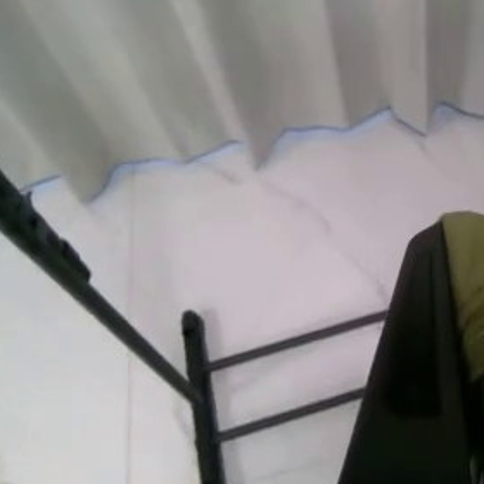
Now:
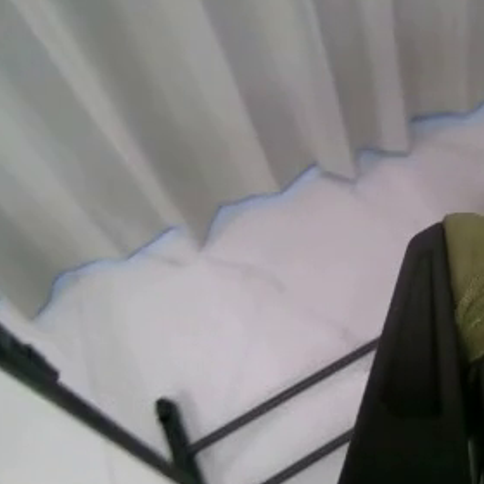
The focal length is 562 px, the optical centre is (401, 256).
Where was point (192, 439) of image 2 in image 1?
[211, 358]
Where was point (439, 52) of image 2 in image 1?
out of view
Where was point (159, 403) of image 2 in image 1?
[186, 315]
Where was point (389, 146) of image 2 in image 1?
[469, 106]
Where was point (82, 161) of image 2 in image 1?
[159, 58]
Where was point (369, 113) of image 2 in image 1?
[456, 67]
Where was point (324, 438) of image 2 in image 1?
[336, 388]
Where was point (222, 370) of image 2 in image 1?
[252, 296]
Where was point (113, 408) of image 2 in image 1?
[143, 308]
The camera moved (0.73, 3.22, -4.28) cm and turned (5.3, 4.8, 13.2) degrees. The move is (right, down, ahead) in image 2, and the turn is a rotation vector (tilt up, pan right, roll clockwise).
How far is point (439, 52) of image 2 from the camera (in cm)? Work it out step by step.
In image 1: out of view, so can't triangulate
Depth by eye ~ 143.9 cm
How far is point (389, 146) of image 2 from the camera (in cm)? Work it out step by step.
In image 1: (469, 106)
Lens distortion: small
Corrected for the turn = (469, 106) rotated by (-5.3, -4.8, -13.2) degrees = (392, 155)
Shift in y = 155 - 146 = 9 px, too small to triangulate
Depth by eye ~ 151.5 cm
